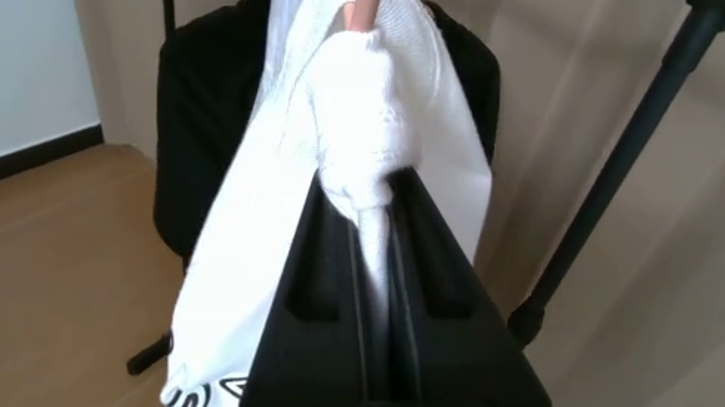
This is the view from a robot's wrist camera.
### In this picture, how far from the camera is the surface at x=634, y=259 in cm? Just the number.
71

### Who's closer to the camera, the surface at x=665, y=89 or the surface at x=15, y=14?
surface at x=665, y=89

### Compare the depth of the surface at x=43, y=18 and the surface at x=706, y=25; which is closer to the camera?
surface at x=706, y=25

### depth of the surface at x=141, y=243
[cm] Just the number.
153

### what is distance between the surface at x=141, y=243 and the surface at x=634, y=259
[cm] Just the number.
139

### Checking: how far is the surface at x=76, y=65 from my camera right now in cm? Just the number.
163

